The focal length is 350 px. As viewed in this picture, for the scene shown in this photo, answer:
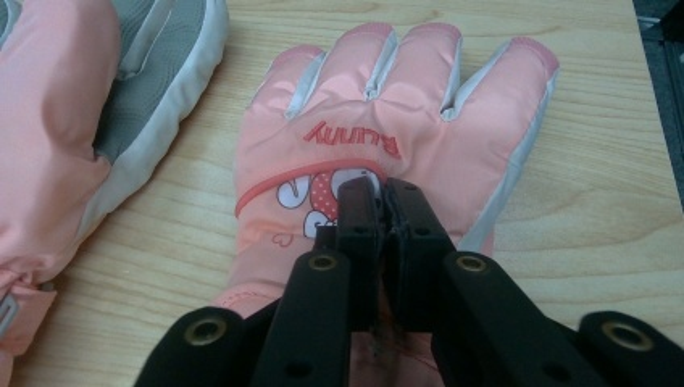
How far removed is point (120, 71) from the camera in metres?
0.14

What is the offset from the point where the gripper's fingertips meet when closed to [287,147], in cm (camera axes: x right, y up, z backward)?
(-2.7, 2.4, -0.5)

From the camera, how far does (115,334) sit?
0.13 m

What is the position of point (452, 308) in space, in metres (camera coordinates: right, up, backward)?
(0.021, -0.022, -0.067)

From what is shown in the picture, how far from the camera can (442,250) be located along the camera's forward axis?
78 millimetres

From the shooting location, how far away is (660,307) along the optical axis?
0.13 m

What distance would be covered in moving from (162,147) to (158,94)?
0.02m

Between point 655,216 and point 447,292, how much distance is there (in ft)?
0.43

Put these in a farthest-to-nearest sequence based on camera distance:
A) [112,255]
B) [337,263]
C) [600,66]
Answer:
[600,66], [112,255], [337,263]

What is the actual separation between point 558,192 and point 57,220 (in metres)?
0.19

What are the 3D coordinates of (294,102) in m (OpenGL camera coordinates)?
(-0.017, 0.034, -0.131)

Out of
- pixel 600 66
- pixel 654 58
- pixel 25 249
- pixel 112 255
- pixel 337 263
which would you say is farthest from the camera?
pixel 654 58

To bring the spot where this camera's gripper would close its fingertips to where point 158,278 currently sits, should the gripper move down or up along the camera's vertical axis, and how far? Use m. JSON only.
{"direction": "down", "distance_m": 0.024}

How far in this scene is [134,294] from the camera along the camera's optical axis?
132mm

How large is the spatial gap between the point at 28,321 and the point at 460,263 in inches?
5.28

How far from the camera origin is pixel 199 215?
0.14m

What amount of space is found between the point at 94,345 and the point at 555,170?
19.5 centimetres

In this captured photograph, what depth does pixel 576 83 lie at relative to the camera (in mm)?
171

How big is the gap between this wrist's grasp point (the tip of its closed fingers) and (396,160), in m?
0.02

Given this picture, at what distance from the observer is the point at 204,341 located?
5.5 cm

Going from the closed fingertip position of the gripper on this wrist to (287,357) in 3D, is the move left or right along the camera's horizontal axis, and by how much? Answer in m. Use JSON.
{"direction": "left", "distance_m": 0.017}

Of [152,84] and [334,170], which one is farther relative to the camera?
[152,84]

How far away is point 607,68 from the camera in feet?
0.57

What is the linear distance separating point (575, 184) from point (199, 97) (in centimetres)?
16.8

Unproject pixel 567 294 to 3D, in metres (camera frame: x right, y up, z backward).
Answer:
(0.086, -0.038, -0.132)

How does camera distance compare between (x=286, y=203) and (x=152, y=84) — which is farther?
(x=152, y=84)
